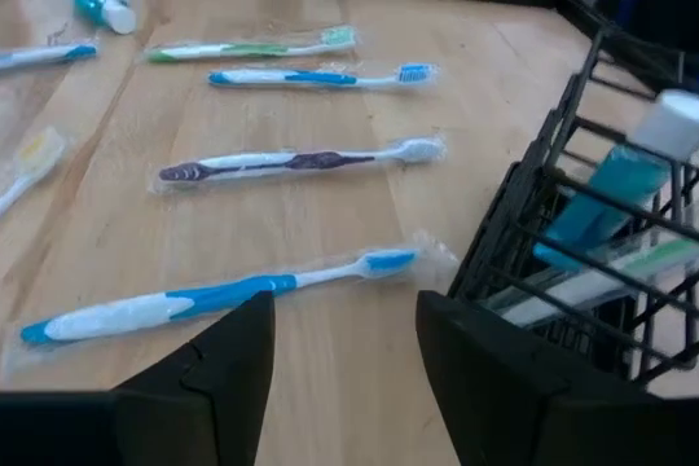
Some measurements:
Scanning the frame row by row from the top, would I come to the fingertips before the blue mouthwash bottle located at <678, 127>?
No.
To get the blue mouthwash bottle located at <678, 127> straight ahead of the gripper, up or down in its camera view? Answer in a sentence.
To aim directly at the blue mouthwash bottle located at <678, 127>, the end effector must shift, in its own camera frame, up.
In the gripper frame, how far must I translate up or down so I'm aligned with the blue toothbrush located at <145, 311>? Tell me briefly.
Move 42 mm down.
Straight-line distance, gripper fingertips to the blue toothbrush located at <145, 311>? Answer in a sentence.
The distance separating the blue toothbrush located at <145, 311> from the fingertips is 114 mm.
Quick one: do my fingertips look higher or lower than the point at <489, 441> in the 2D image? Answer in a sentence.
The fingertips are higher in the 2D image.
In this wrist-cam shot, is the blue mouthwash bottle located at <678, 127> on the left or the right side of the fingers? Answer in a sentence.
From the hand's current position, the blue mouthwash bottle located at <678, 127> is to the right.
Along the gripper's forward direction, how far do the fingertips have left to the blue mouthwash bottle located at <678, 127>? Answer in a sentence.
The fingertips would come level with the blue mouthwash bottle located at <678, 127> after a forward move of 72 mm.
